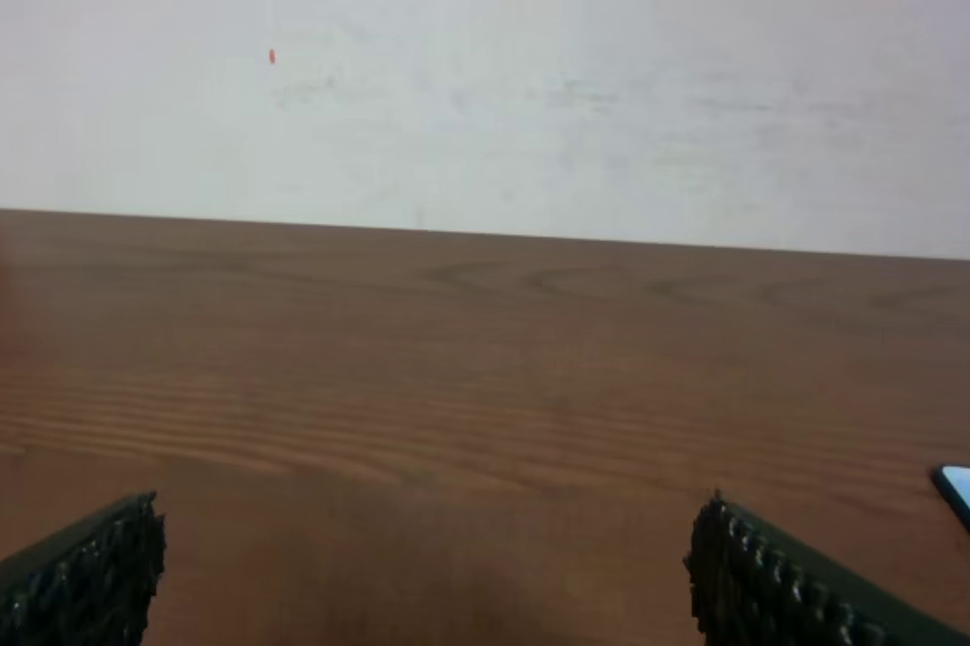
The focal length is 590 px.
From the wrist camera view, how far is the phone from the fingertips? Approximately 375 millimetres.
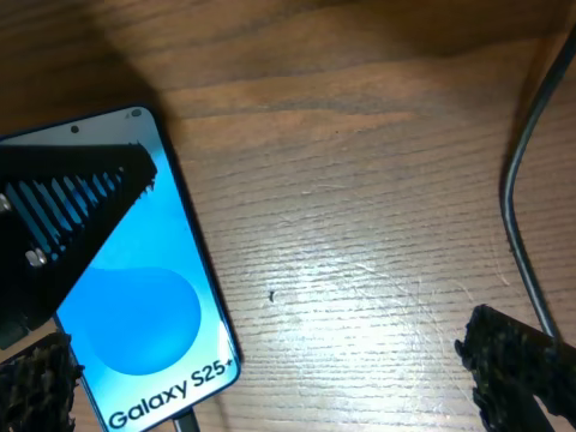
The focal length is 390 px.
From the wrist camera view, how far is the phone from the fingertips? Approximately 114 millimetres.
